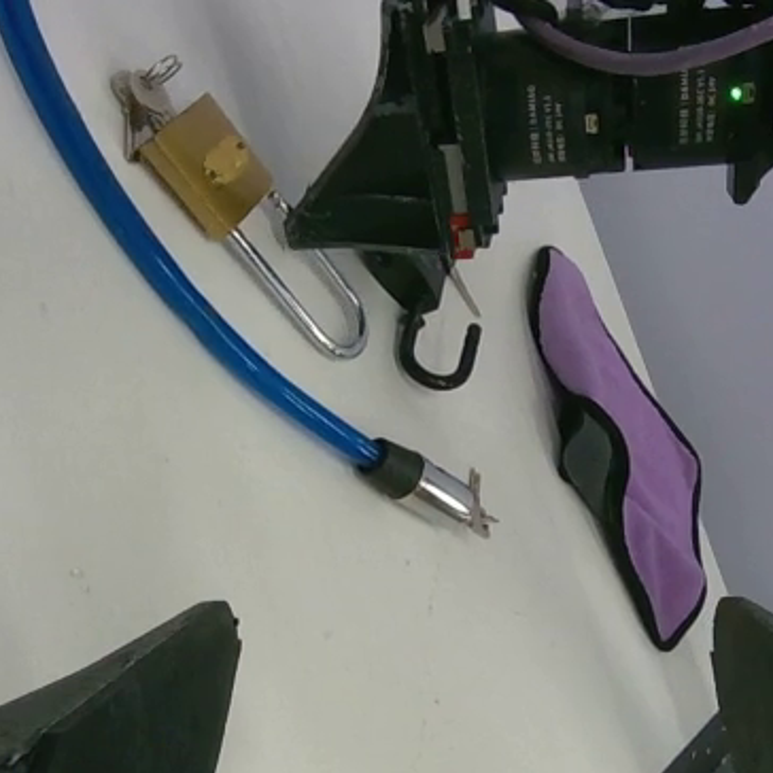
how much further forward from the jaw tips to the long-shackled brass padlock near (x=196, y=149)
9.7 inches
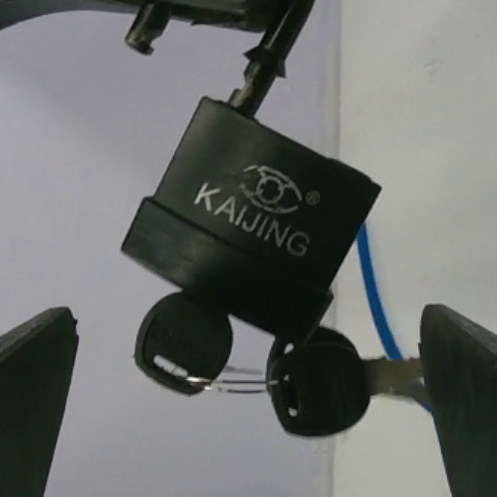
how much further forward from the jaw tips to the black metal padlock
0.8 inches
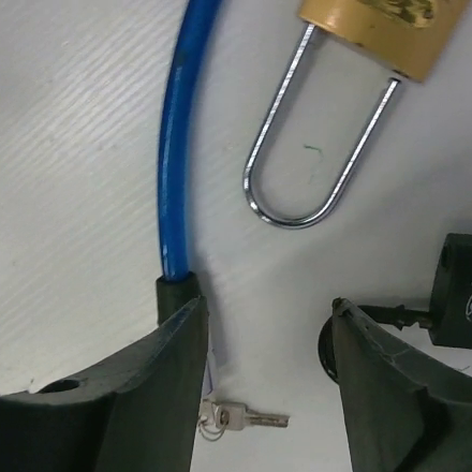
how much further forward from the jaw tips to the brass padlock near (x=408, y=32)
3.3 inches
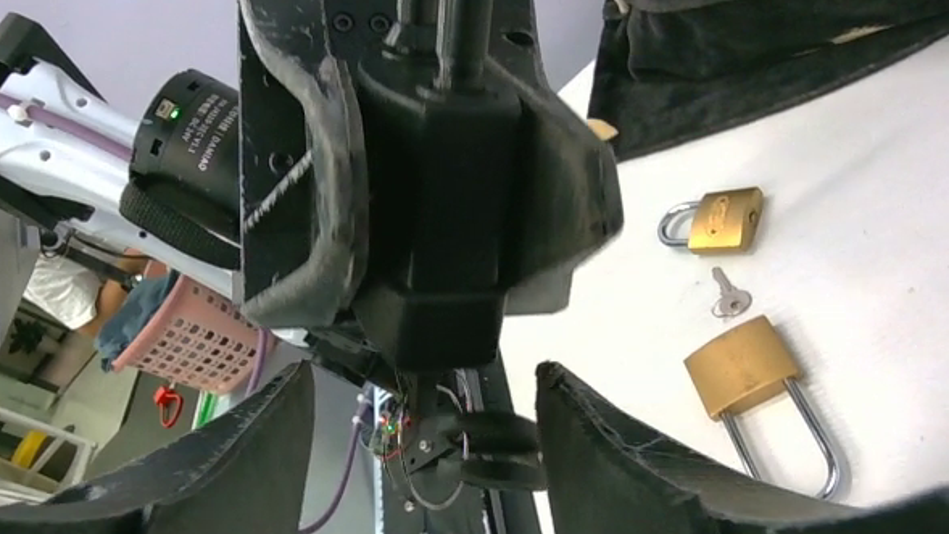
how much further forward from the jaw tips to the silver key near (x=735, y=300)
7.1 inches
